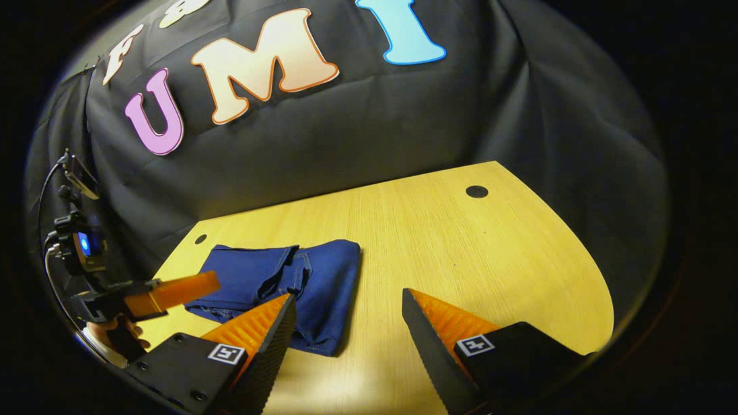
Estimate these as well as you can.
the counter at column 487, row 253 distance to camera: 32.8 cm
depth reading for the jeans at column 324, row 290: 30.0 cm
the surface at column 311, row 339 z distance from camera: 22.2 cm
